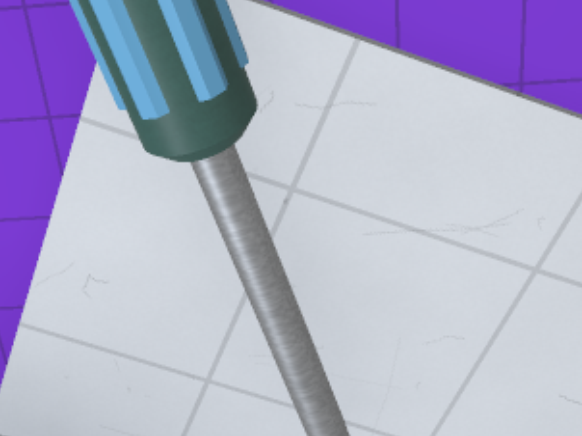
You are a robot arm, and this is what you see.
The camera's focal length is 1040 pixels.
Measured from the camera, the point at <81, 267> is 184 mm away.
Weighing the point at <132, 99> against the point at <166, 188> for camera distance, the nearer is the point at <132, 99>.
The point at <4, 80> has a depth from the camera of 168 mm.
